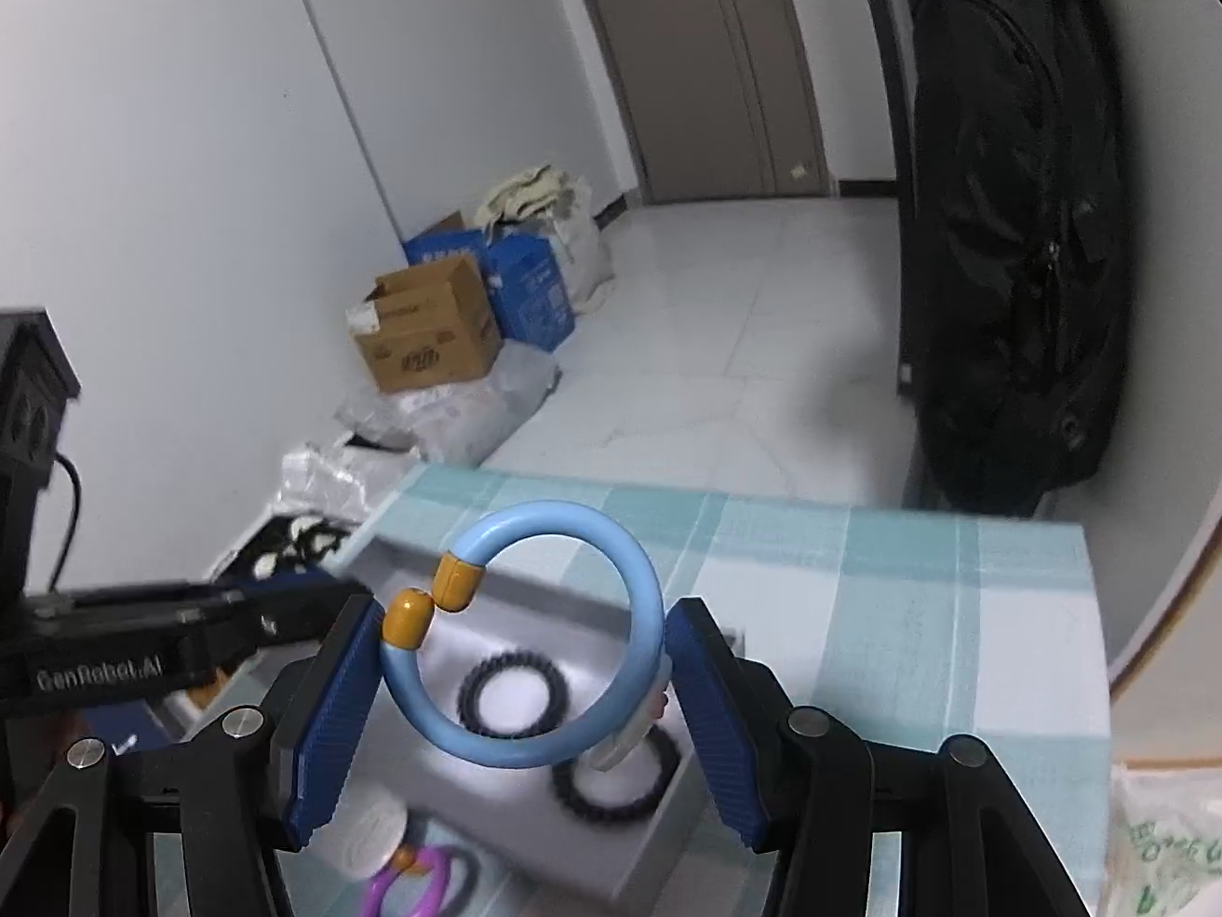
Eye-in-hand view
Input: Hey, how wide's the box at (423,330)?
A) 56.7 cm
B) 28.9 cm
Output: B
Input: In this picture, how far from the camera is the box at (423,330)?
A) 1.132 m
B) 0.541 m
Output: A
